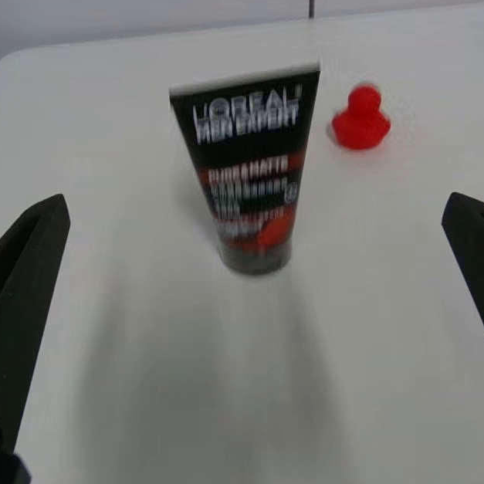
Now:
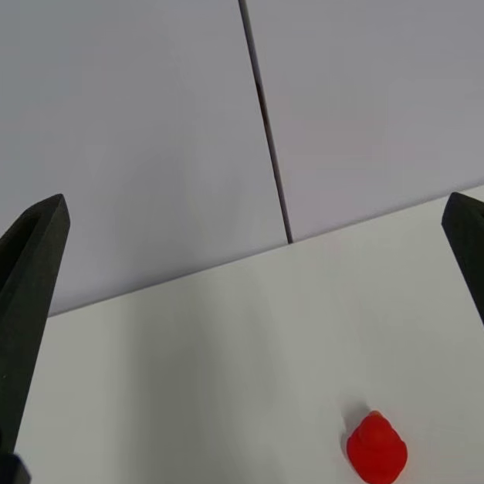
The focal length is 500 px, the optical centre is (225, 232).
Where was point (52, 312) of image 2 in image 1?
[69, 48]
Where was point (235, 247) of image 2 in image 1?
[257, 13]
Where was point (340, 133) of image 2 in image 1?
out of view
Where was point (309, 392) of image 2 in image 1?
hidden
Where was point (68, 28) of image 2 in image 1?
out of view
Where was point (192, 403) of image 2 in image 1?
hidden
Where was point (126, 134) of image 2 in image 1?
out of view
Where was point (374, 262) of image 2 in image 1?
[389, 39]
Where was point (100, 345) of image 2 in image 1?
[109, 68]
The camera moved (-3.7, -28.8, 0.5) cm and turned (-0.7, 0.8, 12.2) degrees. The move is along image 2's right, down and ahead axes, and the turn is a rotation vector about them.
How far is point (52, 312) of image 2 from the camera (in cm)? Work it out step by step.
Match in image 1: (69, 48)
Lens distortion: small
Corrected for the turn = (69, 48) rotated by (0.7, -0.8, -12.2) degrees = (24, 78)
Disparity in y = 78 - 312 = -234 px
Pixels from centre = 78 - 232 = -154 px
Depth = (focal length * move down - pixels from centre * move ahead) / disparity = (500 * (-28.8) - (-154) * 0.5) / (-234) = (-14400 - (-77)) / (-234) = -14323 / (-234) = 61.2 cm
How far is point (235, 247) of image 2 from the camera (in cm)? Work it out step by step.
Match in image 1: (257, 13)
Lens distortion: small
Corrected for the turn = (257, 13) rotated by (0.7, -0.8, -12.2) degrees = (202, 5)
Disparity in y = 5 - 247 = -242 px
Pixels from centre = 5 - 232 = -227 px
Depth = (focal length * move down - pixels from centre * move ahead) / disparity = (500 * (-28.8) - (-227) * 0.5) / (-242) = (-14400 - (-113.5)) / (-242) = -14286.5 / (-242) = 59.0 cm
